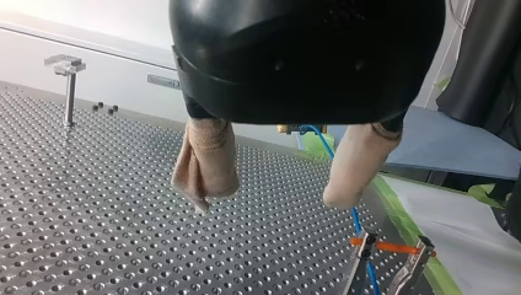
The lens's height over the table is 9.4 inches.
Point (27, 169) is 0.0 inches above the table.
